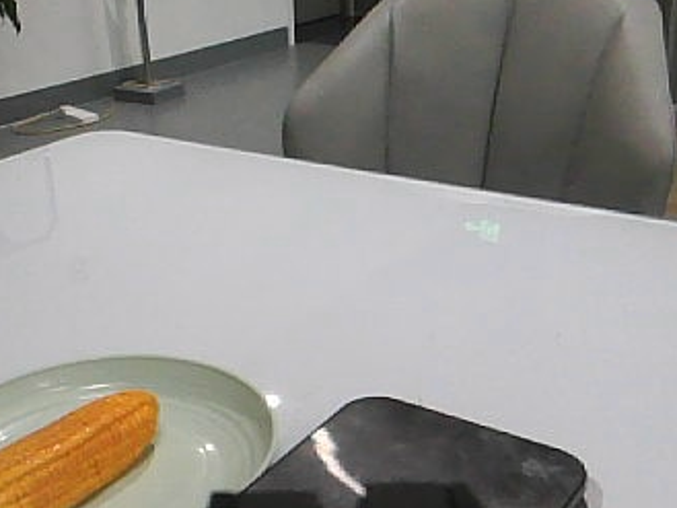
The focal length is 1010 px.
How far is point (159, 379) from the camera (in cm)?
62.4
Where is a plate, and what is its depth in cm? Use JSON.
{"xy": [215, 424], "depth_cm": 59.1}
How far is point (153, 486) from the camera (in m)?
0.540
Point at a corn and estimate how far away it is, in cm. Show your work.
Position in the image: (19, 488)
Endpoints: (32, 435), (75, 507)
Size in the image = √((75 − 32)² + (507 − 435)²) = 84 px
True size ≈ 4.3 cm
Distance from the camera = focal length × true size / size in the image = 1010 × 4.3 / 84 = 51.7 cm
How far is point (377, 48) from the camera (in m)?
1.283
